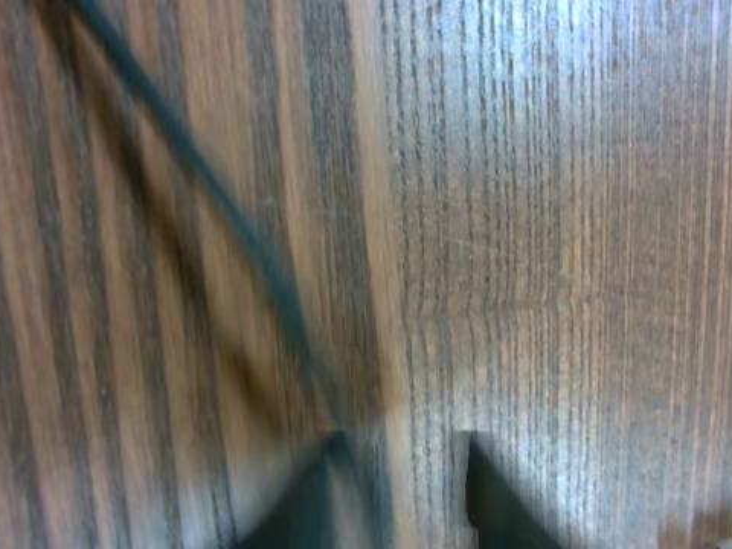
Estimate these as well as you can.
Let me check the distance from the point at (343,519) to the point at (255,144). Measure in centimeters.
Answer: 8.2 centimeters.
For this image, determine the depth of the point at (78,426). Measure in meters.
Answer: 0.096 meters.
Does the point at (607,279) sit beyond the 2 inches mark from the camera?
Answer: Yes.
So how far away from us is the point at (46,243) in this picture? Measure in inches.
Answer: 3.6 inches.
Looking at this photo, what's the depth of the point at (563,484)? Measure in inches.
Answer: 4.8 inches.
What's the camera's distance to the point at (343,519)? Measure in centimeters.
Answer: 10.9 centimeters.
